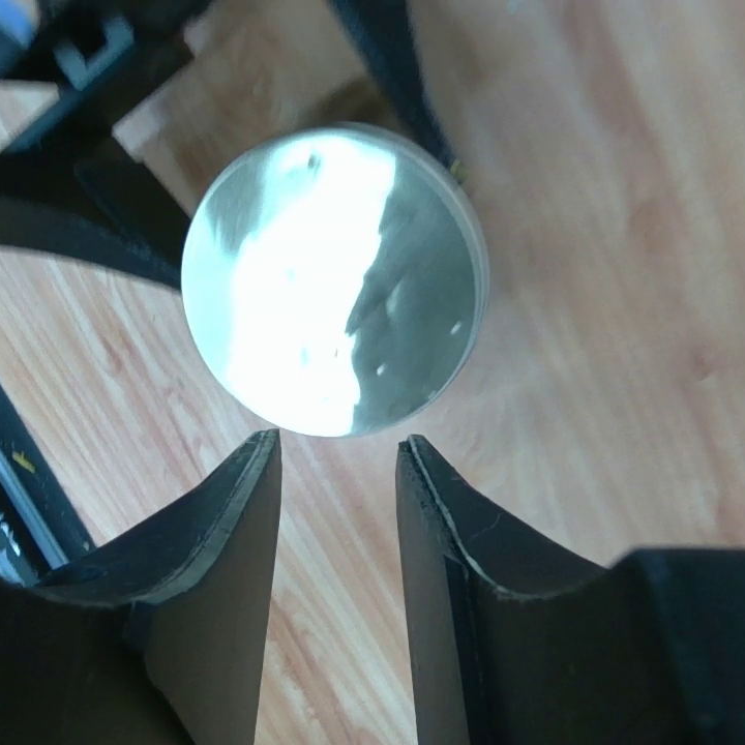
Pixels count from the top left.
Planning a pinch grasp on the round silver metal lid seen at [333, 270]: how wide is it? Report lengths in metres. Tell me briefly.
The true width of the round silver metal lid seen at [333, 270] is 0.08m.
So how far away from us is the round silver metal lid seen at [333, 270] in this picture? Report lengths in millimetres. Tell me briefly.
The round silver metal lid seen at [333, 270] sits 174mm from the camera.
